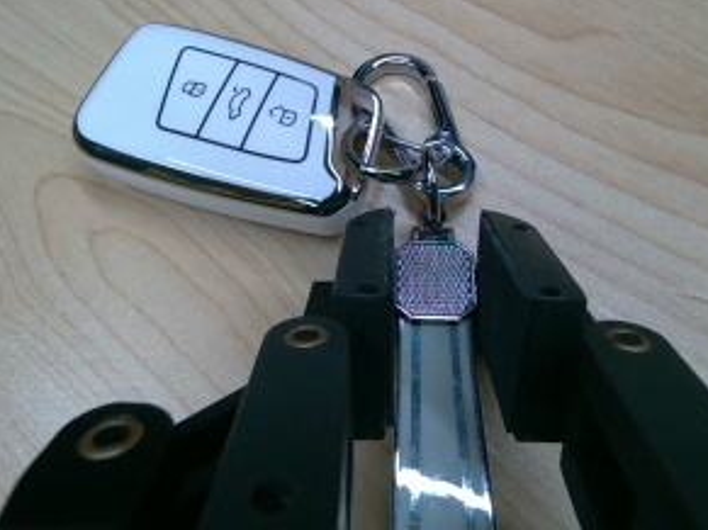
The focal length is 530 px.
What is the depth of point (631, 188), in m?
0.12
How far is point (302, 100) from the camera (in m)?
0.11
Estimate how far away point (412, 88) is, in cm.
13.6
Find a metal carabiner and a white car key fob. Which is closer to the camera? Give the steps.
Metal carabiner: pixel (392, 64), depth: about 13.7 cm
White car key fob: pixel (217, 122), depth: about 10.9 cm
Comparison: 10.9 < 13.7
Closer to the camera: white car key fob
